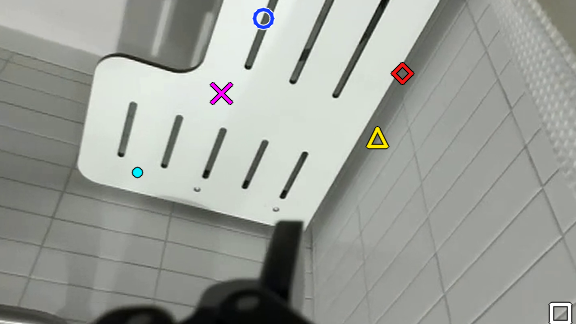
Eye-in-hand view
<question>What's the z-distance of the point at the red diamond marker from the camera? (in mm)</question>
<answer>1191</answer>
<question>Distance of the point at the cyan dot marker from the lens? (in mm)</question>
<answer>1345</answer>
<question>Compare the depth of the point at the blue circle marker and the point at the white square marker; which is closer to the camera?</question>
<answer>point at the white square marker</answer>
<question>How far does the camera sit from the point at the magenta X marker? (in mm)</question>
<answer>1189</answer>
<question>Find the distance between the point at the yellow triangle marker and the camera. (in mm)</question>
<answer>1245</answer>
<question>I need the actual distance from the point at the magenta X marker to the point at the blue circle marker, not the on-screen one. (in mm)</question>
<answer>185</answer>
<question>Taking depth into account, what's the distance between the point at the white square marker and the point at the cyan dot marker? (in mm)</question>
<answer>990</answer>
